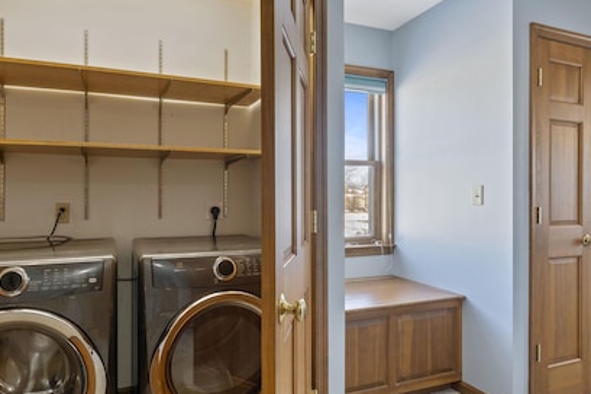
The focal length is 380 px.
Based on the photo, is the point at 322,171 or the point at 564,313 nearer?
the point at 322,171

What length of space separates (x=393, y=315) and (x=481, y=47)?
1.71 meters

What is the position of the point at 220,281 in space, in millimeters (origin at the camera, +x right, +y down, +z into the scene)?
(-320, 356, 1580)

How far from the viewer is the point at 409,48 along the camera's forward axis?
3.08 meters

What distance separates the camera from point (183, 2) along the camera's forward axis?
2321mm

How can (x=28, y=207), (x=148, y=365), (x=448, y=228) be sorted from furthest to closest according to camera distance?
(x=448, y=228) > (x=28, y=207) > (x=148, y=365)

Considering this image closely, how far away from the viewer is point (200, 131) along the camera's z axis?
234 cm

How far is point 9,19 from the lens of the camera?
1887mm

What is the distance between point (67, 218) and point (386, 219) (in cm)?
235

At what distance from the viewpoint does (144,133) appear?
2.20 metres

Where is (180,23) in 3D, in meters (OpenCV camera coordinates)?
(-0.72, -1.07, 2.31)

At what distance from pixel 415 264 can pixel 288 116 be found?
222cm

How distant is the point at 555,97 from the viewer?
2463 millimetres

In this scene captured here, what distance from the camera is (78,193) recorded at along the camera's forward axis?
6.64ft

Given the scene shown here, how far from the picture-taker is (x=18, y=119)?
1.91 meters

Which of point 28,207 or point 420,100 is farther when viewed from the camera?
point 420,100

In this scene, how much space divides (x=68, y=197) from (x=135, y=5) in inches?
47.2

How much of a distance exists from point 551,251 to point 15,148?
9.76ft

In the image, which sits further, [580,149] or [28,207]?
[580,149]

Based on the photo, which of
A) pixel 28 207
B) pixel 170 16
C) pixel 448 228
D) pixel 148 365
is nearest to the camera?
pixel 148 365

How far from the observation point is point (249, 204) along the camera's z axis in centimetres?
246

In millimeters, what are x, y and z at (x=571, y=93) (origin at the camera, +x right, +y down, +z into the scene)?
(1637, -622, 2532)

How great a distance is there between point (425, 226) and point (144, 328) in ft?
7.09
